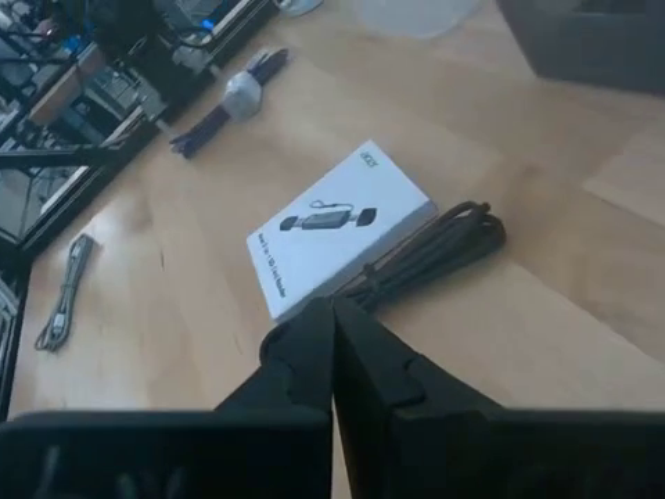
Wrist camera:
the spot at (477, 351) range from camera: 21 cm
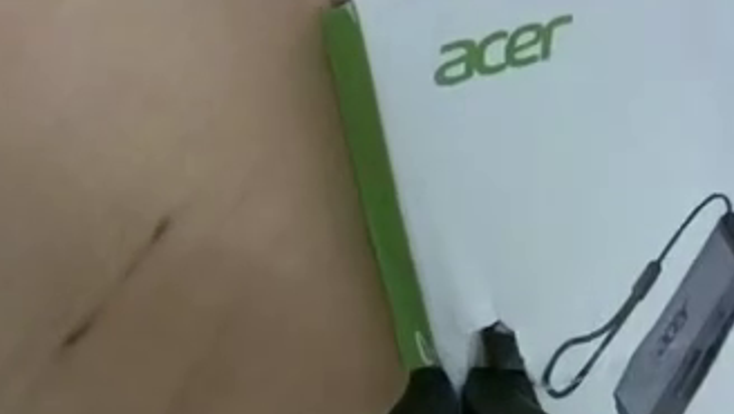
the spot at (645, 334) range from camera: 11 cm
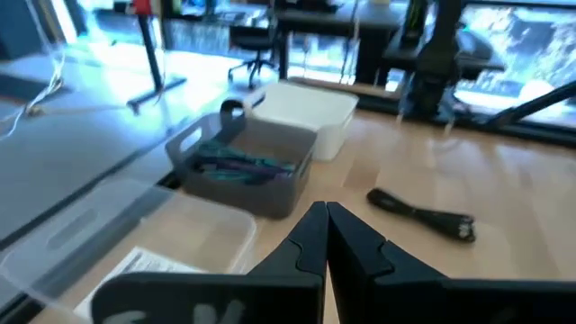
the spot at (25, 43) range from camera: 380 cm
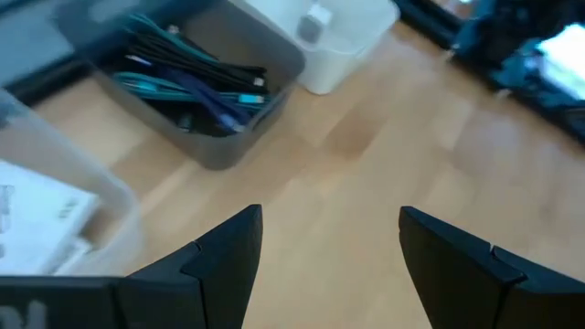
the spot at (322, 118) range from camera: 37 cm
